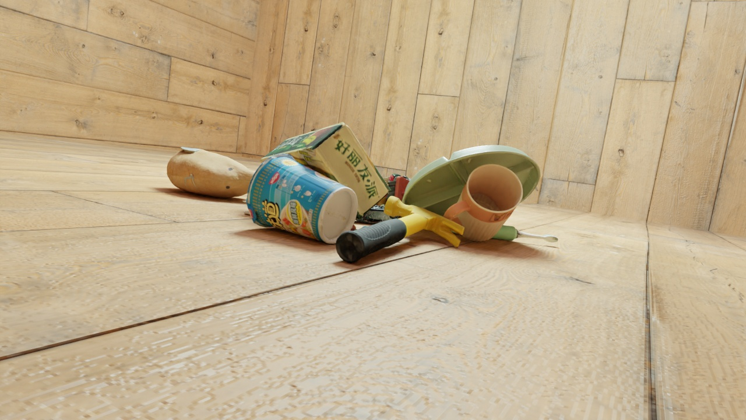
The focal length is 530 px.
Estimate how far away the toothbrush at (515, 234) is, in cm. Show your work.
Opposite edges: (493, 236), (558, 238)
True size parallel to the image plane ≈ 11.2 cm
Size in the image = √((558 − 493)² + (238 − 236)²) = 65 px
Depth = focal length × true size / size in the image = 530 × 11.2 / 65 = 91.3 cm
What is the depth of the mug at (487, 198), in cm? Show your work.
Opposite edges: (512, 170), (463, 237)
True size parallel to the image plane ≈ 12.6 cm
Size in the image = √((512 − 463)² + (237 − 170)²) = 83 px
Depth = focal length × true size / size in the image = 530 × 12.6 / 83 = 80.5 cm
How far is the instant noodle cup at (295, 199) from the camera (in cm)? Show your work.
Opposite edges: (249, 184), (356, 213)
True size parallel to the image plane ≈ 13.6 cm
Size in the image = √((356 − 249)² + (213 − 184)²) = 111 px
Depth = focal length × true size / size in the image = 530 × 13.6 / 111 = 64.9 cm
